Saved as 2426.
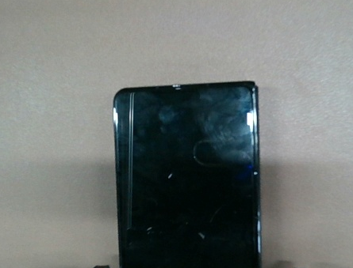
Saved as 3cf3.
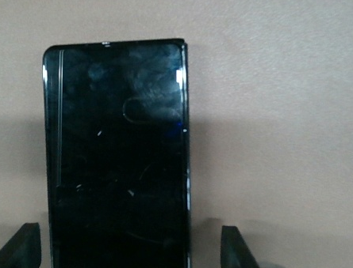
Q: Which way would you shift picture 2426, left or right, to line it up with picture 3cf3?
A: left
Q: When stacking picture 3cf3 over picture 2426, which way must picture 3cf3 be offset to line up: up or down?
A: down
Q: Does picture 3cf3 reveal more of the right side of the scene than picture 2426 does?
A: yes
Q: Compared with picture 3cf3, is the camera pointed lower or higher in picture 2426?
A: higher
